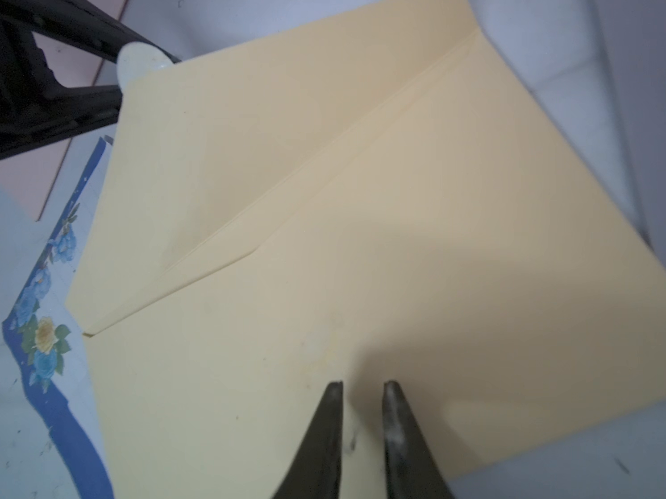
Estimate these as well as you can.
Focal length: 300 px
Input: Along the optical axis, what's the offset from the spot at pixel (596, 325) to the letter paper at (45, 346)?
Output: Around 11.1 cm deeper.
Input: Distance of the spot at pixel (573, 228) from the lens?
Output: I'd say 7.7 cm.
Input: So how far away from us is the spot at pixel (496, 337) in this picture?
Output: Its depth is about 8.4 cm.
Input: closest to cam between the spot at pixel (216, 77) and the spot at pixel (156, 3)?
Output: The nearer one is the spot at pixel (216, 77).
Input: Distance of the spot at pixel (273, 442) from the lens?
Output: The depth is 11.3 cm.
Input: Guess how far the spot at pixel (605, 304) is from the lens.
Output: The depth is 7.3 cm.
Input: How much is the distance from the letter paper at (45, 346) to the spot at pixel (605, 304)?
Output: Approximately 25.7 cm.
